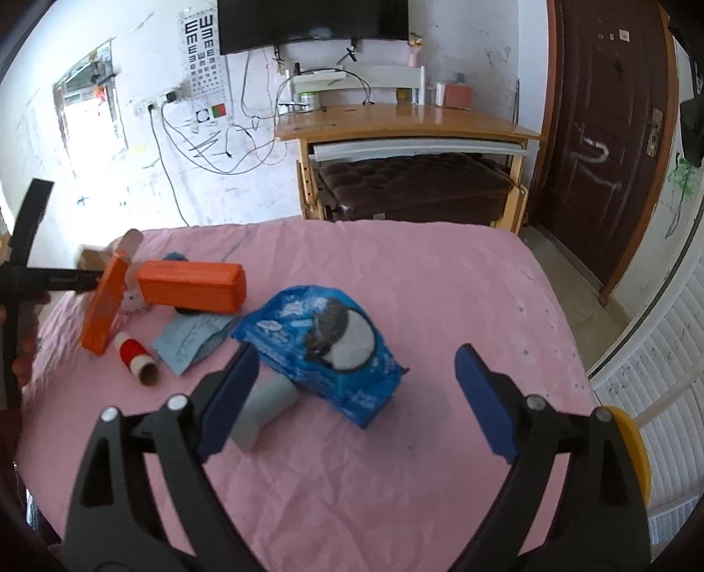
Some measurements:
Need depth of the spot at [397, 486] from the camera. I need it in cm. Depth: 10.3 cm.
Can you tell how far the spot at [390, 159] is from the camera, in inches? Its depth is about 47.7 in.
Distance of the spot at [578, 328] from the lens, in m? Somewhere near 0.996 m.
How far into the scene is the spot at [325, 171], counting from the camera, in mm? I'd say 1159 mm.
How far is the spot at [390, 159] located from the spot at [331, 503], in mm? approx 1316 mm
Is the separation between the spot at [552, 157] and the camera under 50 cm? no
